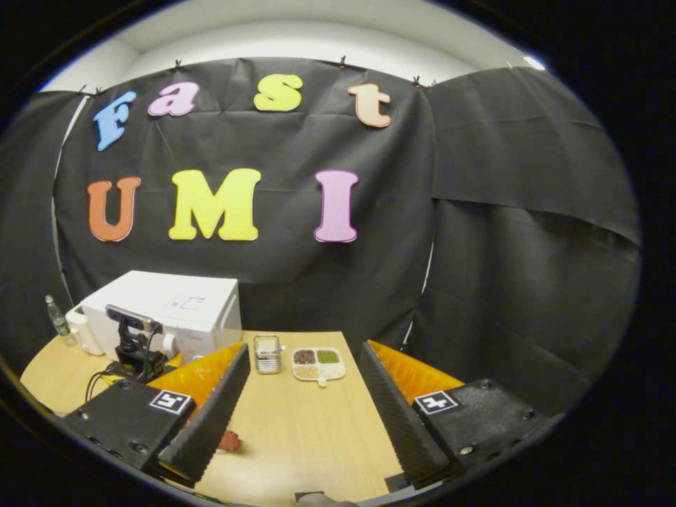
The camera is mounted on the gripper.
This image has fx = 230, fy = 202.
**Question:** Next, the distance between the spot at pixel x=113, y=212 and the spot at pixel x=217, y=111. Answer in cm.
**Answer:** 64.6 cm.

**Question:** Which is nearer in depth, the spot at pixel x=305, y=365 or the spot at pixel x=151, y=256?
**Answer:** The spot at pixel x=305, y=365.

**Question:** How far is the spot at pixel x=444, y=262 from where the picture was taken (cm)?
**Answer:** 84.8 cm.

